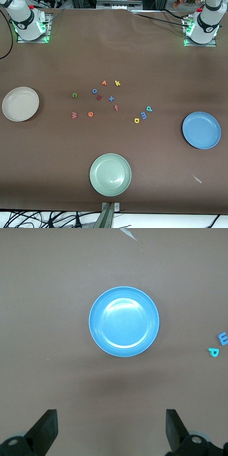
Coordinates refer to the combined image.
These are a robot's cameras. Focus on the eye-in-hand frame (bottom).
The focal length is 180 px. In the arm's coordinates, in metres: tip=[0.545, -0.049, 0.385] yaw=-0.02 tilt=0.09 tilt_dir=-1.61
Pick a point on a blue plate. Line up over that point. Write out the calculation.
Blue plate: pixel (123, 321)
Where the gripper would land: (120, 342)
Error right in the image ≈ 0.010 m
Error up in the image ≈ 0.058 m
Image right, in the arm's axes = (cos(yaw), sin(yaw)) = (cos(-0.02), sin(-0.02)) = (1.000, -0.020)
Image up, in the arm's axes = (-sin(yaw), cos(yaw)) = (0.020, 1.000)
Move = error right * image right + error up * image up = 0.010 * (1.000, -0.020) + 0.058 * (0.020, 1.000) = (0.011, 0.058) m
New position = tip + move = (0.545, -0.049) + (0.011, 0.058) = (0.556, 0.009) m
Length of the move = sqrt(0.011^2 + 0.058^2) = 0.059 m
Lined up before the move (within 0.02 m)? 0.059 >= 0.02, so no
